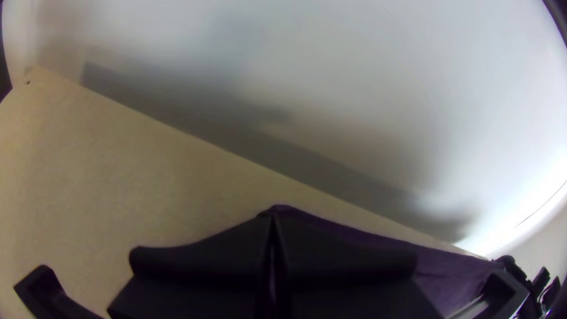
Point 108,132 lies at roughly 11.5 centimetres from the camera.
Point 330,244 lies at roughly 5.7 centimetres from the camera.
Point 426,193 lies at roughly 35.5 centimetres from the camera.
